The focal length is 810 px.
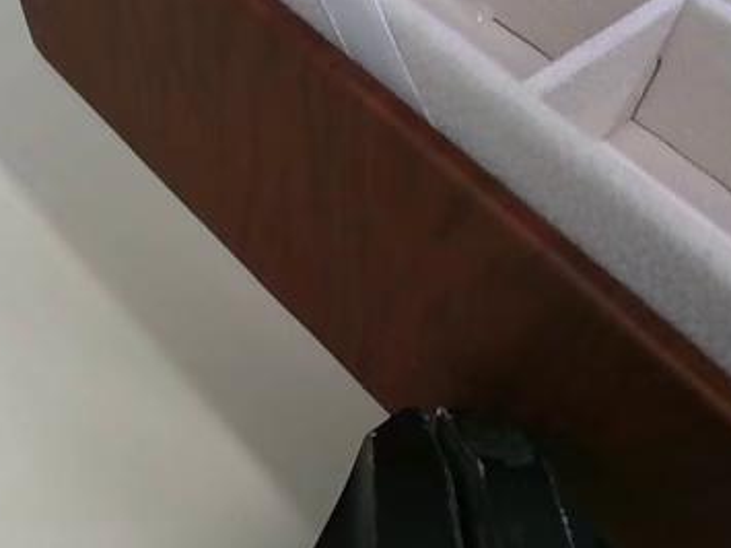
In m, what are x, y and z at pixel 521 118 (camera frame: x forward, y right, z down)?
(0.075, 0.014, -0.014)

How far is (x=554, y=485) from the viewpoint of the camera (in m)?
0.076

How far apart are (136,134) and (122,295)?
2.9 centimetres

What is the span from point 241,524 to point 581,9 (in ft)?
0.343

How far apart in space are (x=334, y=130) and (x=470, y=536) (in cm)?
4.7

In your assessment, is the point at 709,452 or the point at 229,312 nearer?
the point at 709,452

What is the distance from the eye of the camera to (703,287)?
0.217 feet

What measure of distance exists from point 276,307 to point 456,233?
0.054 metres

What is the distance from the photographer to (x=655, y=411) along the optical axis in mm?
71

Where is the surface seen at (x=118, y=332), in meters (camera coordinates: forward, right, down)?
(0.129, -0.039, 0.009)

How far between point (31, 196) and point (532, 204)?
0.100 metres

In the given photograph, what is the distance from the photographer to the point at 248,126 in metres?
0.107

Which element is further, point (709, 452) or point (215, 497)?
point (215, 497)

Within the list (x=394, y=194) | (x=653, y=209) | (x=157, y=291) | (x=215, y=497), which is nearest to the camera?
(x=653, y=209)

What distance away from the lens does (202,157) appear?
4.88 inches

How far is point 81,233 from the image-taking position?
14.0 cm

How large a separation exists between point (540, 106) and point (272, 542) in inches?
2.71

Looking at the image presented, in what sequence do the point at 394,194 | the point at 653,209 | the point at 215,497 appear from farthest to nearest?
the point at 215,497
the point at 394,194
the point at 653,209

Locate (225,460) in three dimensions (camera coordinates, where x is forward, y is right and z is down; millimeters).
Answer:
(117, -20, 27)

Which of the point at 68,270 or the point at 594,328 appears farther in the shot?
the point at 68,270

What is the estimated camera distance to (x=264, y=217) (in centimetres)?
11.7

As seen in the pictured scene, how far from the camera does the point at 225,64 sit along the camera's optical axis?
10.3cm

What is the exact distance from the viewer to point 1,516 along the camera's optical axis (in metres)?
0.110
